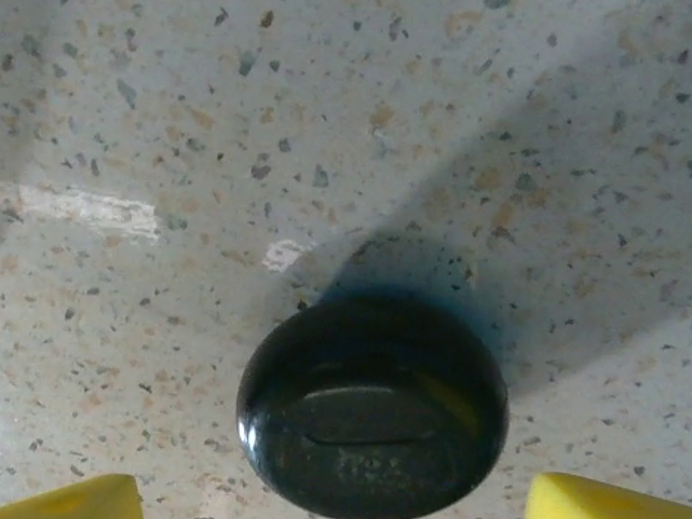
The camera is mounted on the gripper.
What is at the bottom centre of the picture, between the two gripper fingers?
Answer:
A dark, glossy, rounded object
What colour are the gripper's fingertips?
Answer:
Yellow
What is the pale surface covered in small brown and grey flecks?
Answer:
It is a speckled, terrazzo-like surface, such as a floor or countertop.
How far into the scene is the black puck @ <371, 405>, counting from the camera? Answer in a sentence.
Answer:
The depth is 3.7 in.
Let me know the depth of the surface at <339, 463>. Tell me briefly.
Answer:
Roughly 3.9 in from the viewpoint.
